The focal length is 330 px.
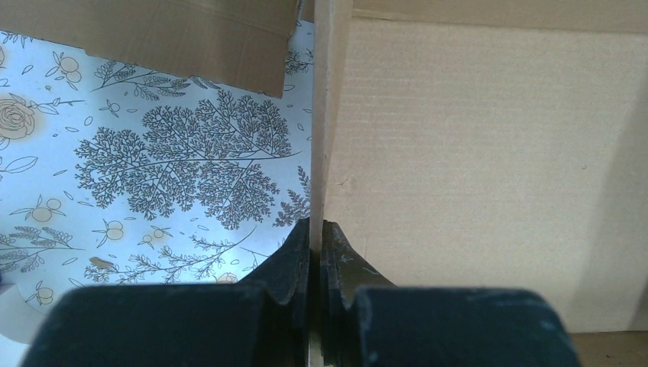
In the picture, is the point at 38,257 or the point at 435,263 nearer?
the point at 435,263

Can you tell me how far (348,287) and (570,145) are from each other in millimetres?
153

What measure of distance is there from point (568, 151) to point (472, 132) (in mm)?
52

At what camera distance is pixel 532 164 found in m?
0.165

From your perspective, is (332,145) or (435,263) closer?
(332,145)

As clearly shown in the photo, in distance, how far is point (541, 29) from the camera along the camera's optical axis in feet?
0.471

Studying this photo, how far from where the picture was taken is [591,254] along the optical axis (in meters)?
0.187

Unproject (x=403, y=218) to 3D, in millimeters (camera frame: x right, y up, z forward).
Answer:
(41, -16, 171)

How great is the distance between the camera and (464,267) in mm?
185

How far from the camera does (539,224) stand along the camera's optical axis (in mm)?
177

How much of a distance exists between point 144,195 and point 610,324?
0.333 metres

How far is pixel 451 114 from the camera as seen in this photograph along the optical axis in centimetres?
15.5

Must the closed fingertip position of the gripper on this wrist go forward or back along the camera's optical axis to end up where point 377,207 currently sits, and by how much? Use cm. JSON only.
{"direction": "forward", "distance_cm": 1.9}

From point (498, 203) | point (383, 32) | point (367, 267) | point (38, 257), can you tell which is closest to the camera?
point (367, 267)

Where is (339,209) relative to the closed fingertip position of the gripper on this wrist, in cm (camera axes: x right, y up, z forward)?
(0.9, 0.7, 1.8)

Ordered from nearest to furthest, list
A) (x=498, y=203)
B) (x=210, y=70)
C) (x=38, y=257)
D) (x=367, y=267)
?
(x=367, y=267) < (x=498, y=203) < (x=210, y=70) < (x=38, y=257)

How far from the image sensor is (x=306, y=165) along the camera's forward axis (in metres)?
0.271

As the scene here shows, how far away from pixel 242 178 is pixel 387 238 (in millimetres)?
134

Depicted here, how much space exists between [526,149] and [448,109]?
4.7 cm

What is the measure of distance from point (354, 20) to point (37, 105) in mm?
221

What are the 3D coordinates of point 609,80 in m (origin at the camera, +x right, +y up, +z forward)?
(0.134, 0.050, 0.153)

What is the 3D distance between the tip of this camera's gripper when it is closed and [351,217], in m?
0.026

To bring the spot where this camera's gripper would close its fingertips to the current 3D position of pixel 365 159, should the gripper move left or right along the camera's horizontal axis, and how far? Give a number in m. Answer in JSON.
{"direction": "right", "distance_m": 0.022}

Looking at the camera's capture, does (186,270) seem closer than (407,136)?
No

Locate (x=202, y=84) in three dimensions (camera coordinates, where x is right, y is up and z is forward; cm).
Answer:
(-9.1, 7.5, 24.0)

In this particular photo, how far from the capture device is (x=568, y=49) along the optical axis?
147 mm

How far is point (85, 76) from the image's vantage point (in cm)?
22.2
